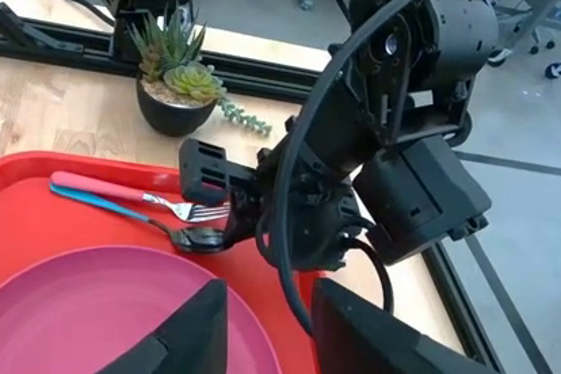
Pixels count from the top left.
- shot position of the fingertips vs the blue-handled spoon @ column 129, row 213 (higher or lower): Lower
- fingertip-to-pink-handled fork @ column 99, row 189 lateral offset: Left: 142 mm
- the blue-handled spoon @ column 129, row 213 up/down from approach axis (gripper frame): Down: 94 mm
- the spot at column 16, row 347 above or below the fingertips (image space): Below
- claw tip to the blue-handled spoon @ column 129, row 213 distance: 355 mm
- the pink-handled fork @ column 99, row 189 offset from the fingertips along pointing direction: 341 mm
